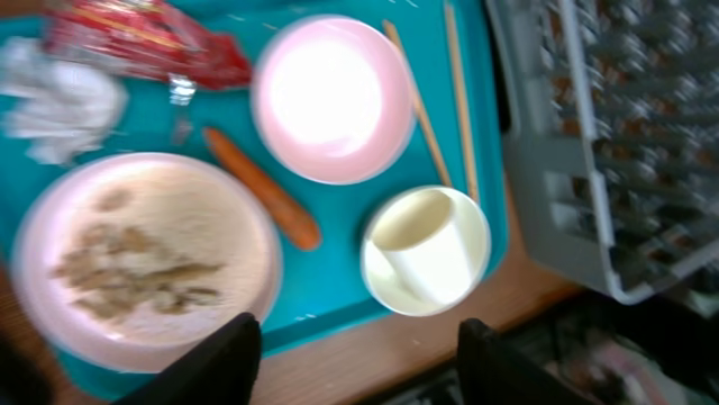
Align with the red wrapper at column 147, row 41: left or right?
left
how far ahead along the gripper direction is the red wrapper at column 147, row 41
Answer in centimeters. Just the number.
20.0
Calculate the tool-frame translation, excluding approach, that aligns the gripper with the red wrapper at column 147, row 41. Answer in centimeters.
14.5 to the left, 6.3 up
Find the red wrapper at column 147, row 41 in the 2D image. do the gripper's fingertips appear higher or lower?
lower
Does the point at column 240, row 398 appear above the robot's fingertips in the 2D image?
no
